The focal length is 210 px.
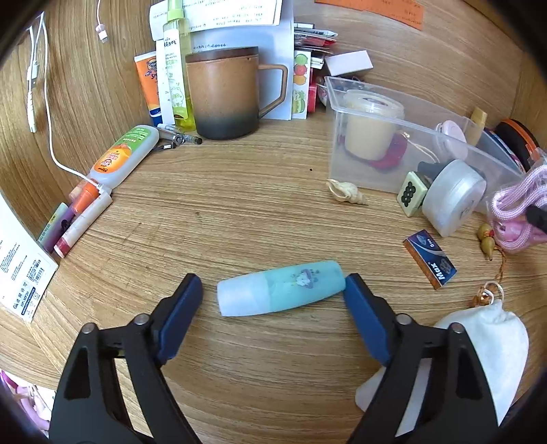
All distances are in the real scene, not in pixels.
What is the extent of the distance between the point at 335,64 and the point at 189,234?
31.2 cm

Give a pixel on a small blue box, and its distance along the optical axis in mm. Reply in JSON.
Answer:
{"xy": [429, 263], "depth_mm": 118}

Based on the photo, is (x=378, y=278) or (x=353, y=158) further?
(x=353, y=158)

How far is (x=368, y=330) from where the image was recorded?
0.247ft

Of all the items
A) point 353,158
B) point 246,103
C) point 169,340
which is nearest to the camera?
point 169,340

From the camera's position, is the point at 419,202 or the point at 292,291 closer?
the point at 292,291

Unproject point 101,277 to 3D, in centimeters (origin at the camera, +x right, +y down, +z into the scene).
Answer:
(-13.2, 4.4, 11.7)

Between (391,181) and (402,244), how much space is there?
0.06 metres

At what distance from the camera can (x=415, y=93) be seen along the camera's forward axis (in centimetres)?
29.1

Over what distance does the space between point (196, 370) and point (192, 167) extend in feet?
0.61

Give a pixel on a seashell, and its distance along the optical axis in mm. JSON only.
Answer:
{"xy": [345, 191], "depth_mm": 161}

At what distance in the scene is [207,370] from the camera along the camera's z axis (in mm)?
86

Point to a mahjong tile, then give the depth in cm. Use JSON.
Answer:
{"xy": [412, 196], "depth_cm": 14.9}

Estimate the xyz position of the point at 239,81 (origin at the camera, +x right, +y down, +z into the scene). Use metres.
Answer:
(-0.037, -0.152, 0.191)

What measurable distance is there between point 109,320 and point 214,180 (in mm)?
150

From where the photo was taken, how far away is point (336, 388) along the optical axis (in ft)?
0.26

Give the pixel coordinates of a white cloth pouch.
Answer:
[479,338]

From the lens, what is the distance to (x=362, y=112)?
0.13 metres

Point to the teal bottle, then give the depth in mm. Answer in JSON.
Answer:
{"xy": [280, 289], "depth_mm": 103}

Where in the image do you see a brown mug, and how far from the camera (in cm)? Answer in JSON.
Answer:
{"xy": [222, 92], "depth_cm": 19.5}

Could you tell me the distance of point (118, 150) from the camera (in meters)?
0.19

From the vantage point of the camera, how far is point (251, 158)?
214 millimetres

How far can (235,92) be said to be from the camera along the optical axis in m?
0.20
